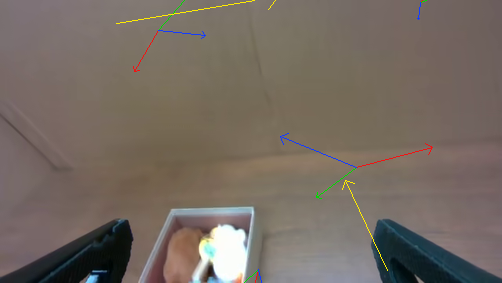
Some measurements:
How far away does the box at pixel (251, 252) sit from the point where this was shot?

46.1 cm

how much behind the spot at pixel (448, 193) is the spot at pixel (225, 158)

28.3 cm

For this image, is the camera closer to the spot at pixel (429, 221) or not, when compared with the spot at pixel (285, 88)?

yes

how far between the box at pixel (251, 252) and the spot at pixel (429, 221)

35.9 cm

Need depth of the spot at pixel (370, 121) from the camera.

65.3 cm

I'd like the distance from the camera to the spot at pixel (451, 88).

56.5 cm

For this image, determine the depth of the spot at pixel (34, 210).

85.1 cm

